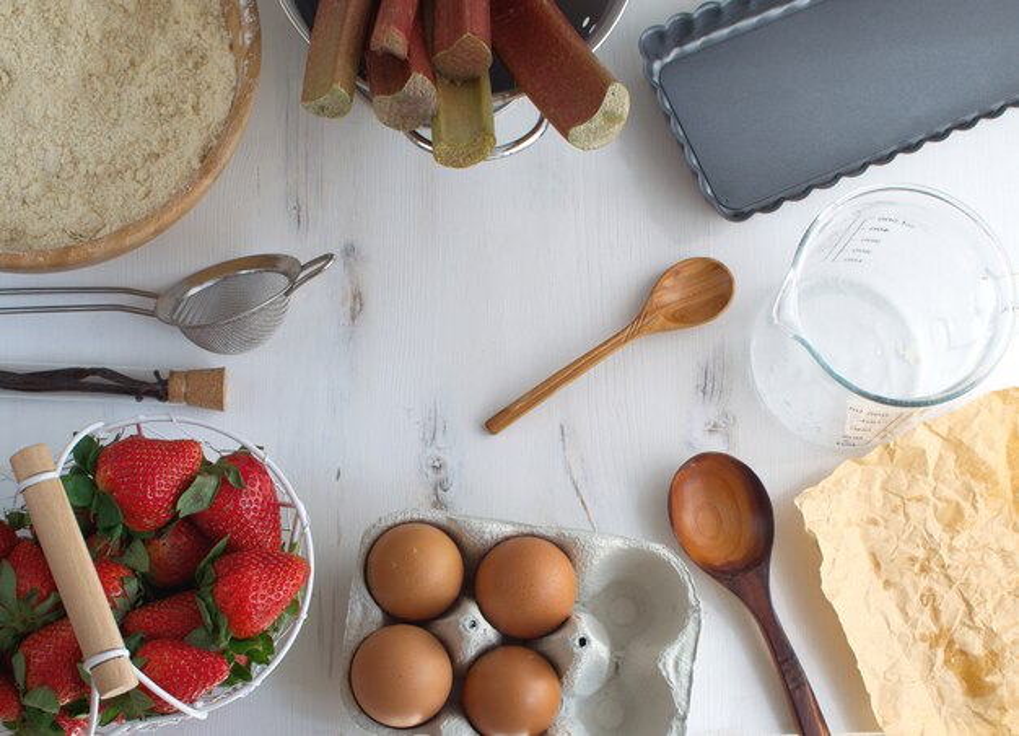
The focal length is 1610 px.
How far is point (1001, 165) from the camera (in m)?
0.755
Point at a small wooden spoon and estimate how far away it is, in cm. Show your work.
Pixel: (658, 313)
Opposite edges: (489, 427), (726, 271)
Size in the image = sqrt((726 - 489)^2 + (427 - 271)^2) = 284 px
Actual size ≈ 12.8 cm
Distance = focal length * actual size / size in the image = 1610 * 12.8 / 284 = 72.6 cm
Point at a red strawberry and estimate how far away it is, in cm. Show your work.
Pixel: (147, 477)
Opposite edges: (113, 497), (201, 448)
Size in the image = sqrt((201 - 113)^2 + (497 - 448)^2) = 101 px
Actual size ≈ 3.8 cm
Distance = focal length * actual size / size in the image = 1610 * 3.8 / 101 = 60.6 cm
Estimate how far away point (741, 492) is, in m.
0.713
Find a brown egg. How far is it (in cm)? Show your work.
Pixel: (526, 587)
Opposite edges: (484, 559), (568, 616)
Size in the image = sqrt((568 - 484)^2 + (616 - 559)^2) = 102 px
Actual size ≈ 4.1 cm
Distance = focal length * actual size / size in the image = 1610 * 4.1 / 102 = 64.7 cm
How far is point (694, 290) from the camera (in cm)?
72.8
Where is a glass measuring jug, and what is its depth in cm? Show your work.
Pixel: (884, 316)
Opposite edges: (780, 417), (979, 219)
Size in the image = sqrt((979 - 780)^2 + (417 - 219)^2) = 281 px
Actual size ≈ 12.8 cm
Distance = focal length * actual size / size in the image = 1610 * 12.8 / 281 = 73.3 cm
